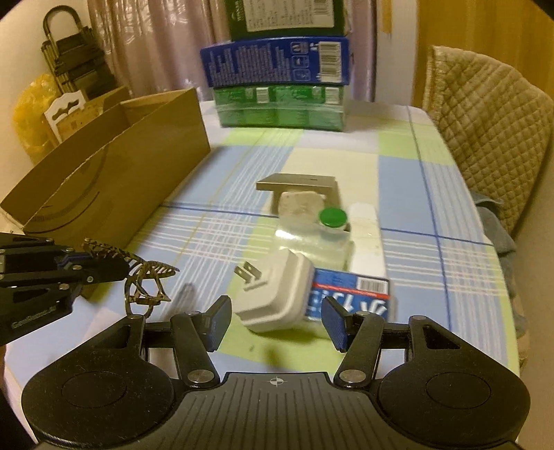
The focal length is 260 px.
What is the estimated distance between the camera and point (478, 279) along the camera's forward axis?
220mm

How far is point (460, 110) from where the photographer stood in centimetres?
44.0

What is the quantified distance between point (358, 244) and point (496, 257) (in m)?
0.190

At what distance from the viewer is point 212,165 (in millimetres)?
417

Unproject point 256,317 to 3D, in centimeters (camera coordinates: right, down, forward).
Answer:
(-1.6, 6.1, 19.6)

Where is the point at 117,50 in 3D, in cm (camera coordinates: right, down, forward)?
(-114.5, -135.5, 121.3)

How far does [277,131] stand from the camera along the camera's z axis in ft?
1.567

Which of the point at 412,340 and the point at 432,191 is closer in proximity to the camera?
the point at 412,340

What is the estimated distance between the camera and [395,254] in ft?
0.849

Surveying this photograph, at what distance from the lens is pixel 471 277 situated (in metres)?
0.224

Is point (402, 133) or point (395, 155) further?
point (402, 133)

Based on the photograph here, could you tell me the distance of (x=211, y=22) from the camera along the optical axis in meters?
1.034

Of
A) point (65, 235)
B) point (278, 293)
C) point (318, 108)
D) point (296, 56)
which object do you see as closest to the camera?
point (278, 293)

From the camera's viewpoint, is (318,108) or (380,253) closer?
(380,253)

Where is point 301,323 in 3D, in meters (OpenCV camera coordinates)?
(0.020, 0.066, 0.198)

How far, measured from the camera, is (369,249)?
0.250 meters

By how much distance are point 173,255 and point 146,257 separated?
4.0 centimetres

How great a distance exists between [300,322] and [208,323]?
11.6 centimetres

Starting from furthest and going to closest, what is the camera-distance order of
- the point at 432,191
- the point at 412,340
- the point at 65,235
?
the point at 432,191, the point at 65,235, the point at 412,340

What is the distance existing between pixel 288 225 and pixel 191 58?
61.98 inches

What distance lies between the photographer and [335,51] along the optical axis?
333 mm

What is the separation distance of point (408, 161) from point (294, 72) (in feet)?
0.810

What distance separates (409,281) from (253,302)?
0.157m
